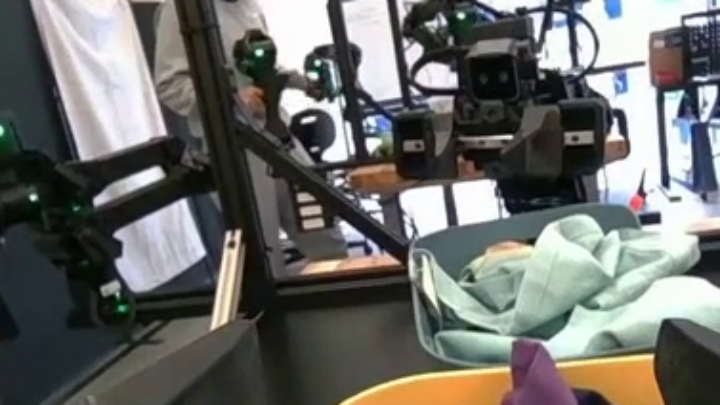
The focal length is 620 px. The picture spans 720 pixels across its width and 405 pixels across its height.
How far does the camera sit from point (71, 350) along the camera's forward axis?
2359 millimetres

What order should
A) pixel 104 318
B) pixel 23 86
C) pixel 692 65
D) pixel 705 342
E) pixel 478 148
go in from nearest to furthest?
pixel 705 342 → pixel 478 148 → pixel 104 318 → pixel 23 86 → pixel 692 65

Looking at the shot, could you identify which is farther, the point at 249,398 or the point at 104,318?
the point at 104,318

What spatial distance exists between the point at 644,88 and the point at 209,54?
8.962 ft

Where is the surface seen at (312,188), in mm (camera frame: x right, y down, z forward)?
(-55, -16, 752)

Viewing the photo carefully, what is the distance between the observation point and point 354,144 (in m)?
1.731

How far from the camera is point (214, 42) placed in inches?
27.87

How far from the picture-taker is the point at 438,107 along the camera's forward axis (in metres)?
0.562

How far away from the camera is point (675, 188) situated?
2882 mm

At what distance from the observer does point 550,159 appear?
507mm

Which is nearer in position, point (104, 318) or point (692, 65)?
point (104, 318)

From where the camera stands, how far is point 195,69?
71.5cm

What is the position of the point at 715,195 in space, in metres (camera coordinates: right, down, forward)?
(1.652, -0.035, 2.758)

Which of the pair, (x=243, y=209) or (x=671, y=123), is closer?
(x=243, y=209)

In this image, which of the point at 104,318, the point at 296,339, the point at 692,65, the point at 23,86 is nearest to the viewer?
the point at 296,339

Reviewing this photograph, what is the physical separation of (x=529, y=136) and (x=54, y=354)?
224.3 centimetres

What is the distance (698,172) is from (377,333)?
8.909 ft

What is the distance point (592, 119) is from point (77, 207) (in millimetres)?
637

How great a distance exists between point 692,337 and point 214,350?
7.3 centimetres

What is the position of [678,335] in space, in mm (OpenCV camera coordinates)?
(52, 22, 96)

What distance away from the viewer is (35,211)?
0.810 m

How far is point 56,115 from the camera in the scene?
2161 millimetres

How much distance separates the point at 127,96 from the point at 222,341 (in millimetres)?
2416
